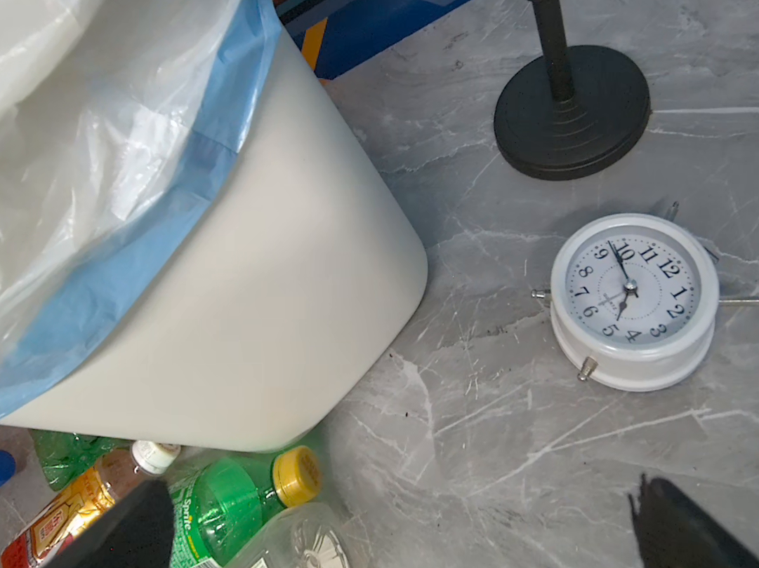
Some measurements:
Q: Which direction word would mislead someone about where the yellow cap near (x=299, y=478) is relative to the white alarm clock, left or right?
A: Right.
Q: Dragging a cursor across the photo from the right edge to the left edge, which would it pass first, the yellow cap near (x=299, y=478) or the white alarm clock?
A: The white alarm clock.
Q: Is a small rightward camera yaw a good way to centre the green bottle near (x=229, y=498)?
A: No.
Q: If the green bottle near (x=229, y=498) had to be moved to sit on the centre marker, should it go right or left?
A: Right.
